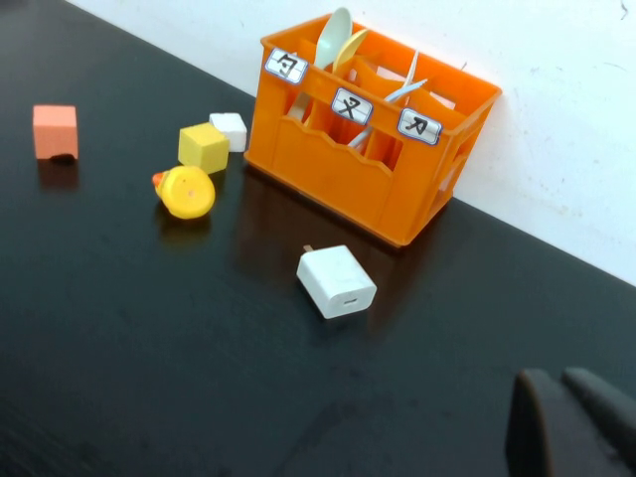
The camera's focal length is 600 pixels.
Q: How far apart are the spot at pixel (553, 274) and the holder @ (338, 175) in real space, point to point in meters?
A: 0.236
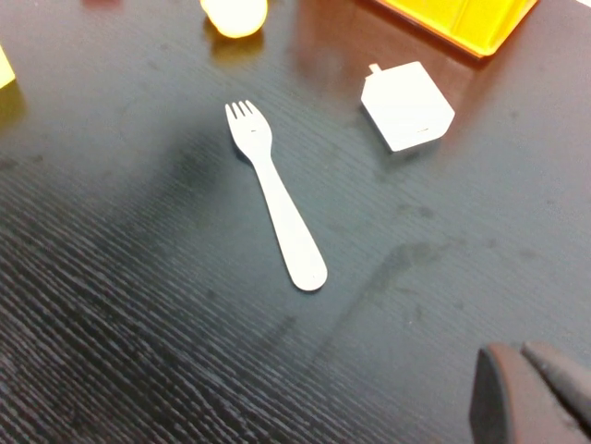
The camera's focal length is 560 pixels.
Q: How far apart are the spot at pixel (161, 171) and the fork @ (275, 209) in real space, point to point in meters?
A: 0.082
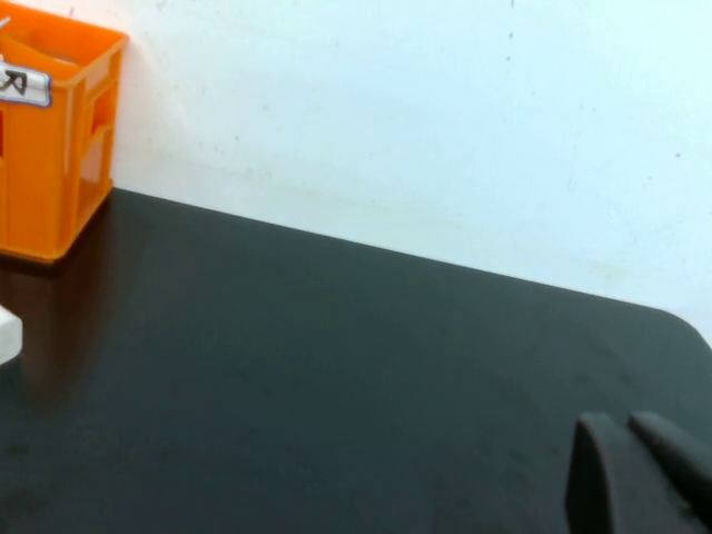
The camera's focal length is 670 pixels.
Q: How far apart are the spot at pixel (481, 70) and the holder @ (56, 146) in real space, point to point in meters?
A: 0.311
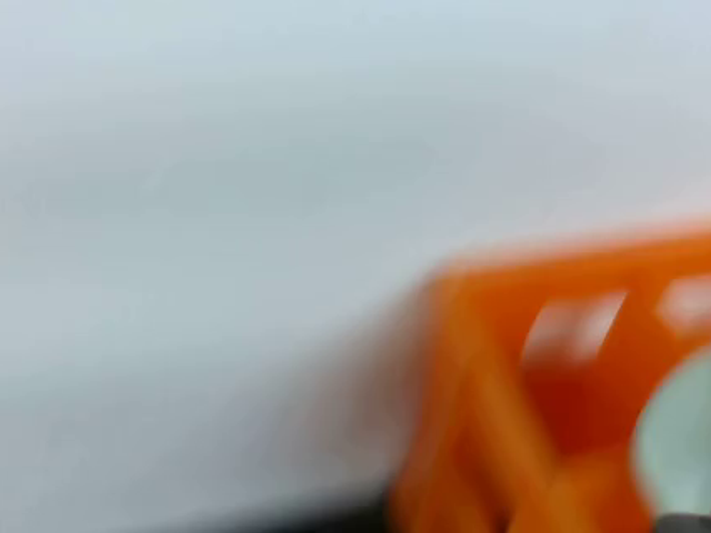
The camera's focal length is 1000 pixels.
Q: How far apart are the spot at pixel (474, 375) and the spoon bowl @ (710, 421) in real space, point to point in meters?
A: 0.069
